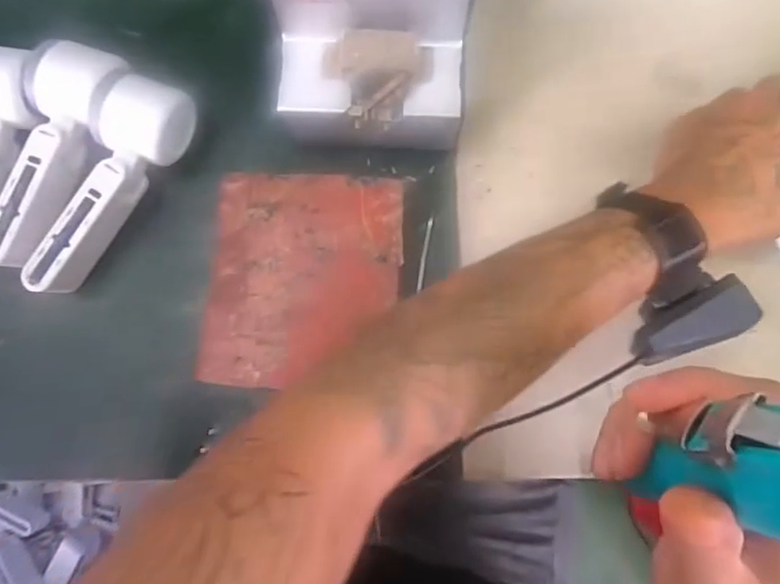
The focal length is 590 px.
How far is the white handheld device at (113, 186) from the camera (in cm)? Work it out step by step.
Edge pixels: (161, 81), (63, 292)
Actual span ≈ 16.6 cm
Span in the image = √((161 - 63)² + (292 - 81)²) = 233 px
Distance from the camera = focal length × actual span / span in the image = 590 × 16.6 / 233 = 42.0 cm
